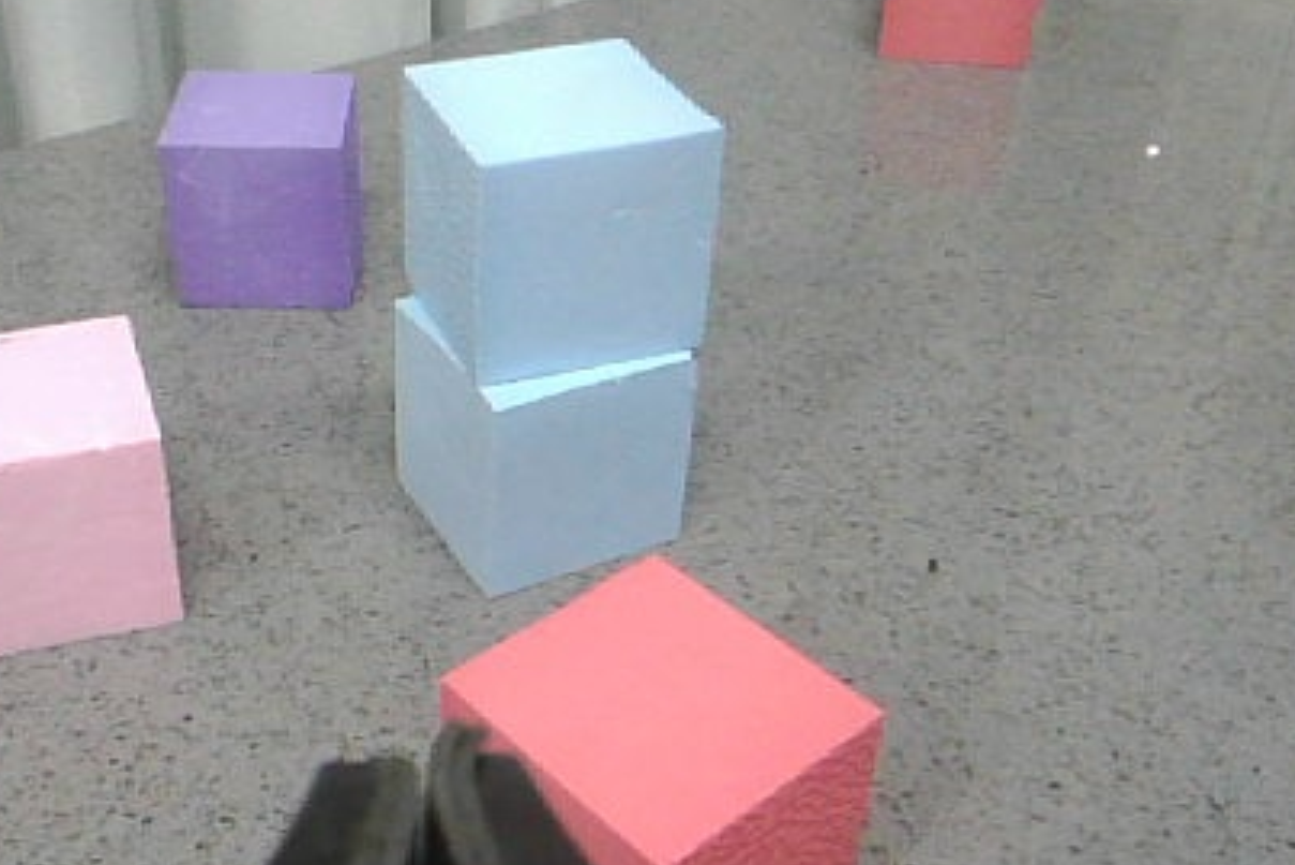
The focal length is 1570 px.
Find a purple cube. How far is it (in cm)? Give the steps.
Pixel: (255, 146)
Edges: (260, 75), (260, 303)
Span in the image = 303 - 75 = 228 px
True span ≈ 7.8 cm
Depth = focal length × true span / span in the image = 1570 × 7.8 / 228 = 53.7 cm
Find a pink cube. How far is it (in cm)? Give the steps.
Pixel: (33, 493)
Edges: (5, 337), (57, 644)
Span in the image = √((57 - 5)² + (644 - 337)²) = 311 px
True span ≈ 8.0 cm
Depth = focal length × true span / span in the image = 1570 × 8.0 / 311 = 40.4 cm
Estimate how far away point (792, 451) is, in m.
0.468
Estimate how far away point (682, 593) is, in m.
0.328
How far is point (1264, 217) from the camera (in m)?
0.578
